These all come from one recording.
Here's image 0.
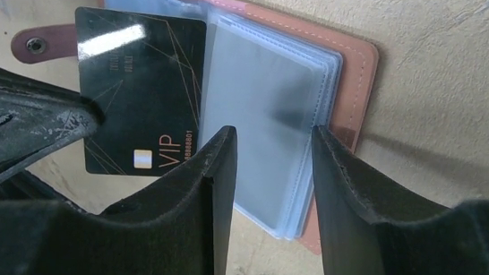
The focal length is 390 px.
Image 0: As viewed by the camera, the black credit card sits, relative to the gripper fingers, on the left.
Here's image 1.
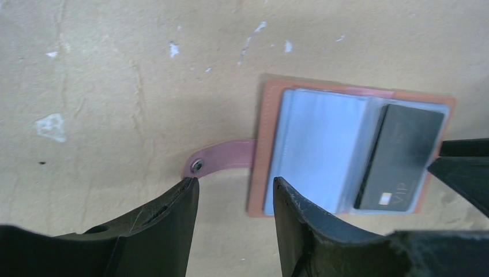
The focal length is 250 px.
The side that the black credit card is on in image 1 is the right.
